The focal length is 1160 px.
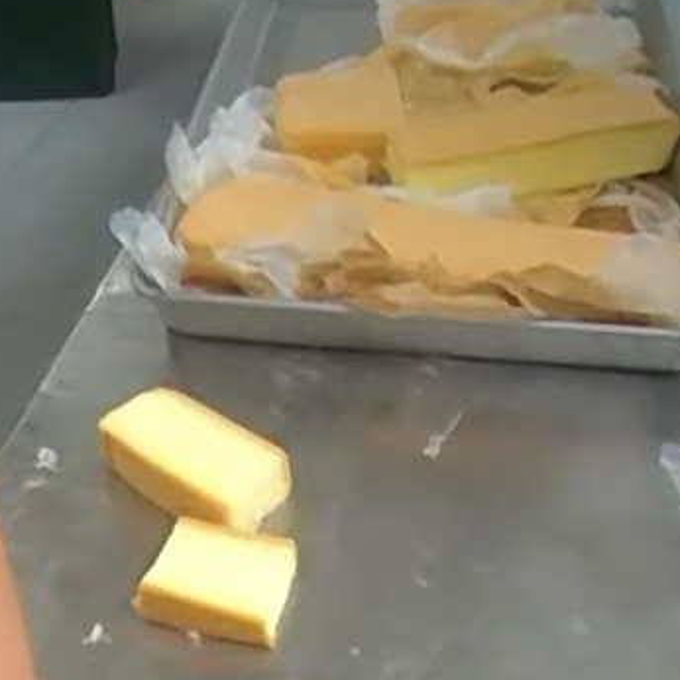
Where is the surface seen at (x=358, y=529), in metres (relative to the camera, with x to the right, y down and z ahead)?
(0.011, 0.109, 0.667)

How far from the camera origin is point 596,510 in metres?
0.671

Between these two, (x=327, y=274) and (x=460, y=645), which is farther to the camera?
(x=327, y=274)

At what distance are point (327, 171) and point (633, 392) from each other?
292mm

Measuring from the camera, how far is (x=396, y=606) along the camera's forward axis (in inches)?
24.30

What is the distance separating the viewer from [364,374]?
0.773 m

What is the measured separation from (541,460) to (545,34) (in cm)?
51.7

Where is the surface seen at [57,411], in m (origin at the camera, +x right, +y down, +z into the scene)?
(-0.170, 0.043, 0.704)

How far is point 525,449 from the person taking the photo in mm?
713

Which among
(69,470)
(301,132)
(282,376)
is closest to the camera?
(69,470)

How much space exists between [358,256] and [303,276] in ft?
0.132

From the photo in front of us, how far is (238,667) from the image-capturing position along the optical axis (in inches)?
23.27

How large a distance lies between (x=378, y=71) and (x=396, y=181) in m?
0.133

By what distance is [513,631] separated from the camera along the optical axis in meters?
0.605

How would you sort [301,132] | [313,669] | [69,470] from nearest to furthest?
1. [313,669]
2. [69,470]
3. [301,132]

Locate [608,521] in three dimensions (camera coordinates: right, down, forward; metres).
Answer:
(0.153, 0.104, 0.663)

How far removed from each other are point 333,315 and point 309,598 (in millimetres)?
210

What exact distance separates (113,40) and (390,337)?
2205mm

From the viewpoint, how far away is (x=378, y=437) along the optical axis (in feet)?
2.385

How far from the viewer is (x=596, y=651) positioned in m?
0.596

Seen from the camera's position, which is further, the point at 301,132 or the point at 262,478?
the point at 301,132

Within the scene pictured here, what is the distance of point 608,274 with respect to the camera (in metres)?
0.714

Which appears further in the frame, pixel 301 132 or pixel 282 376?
pixel 301 132
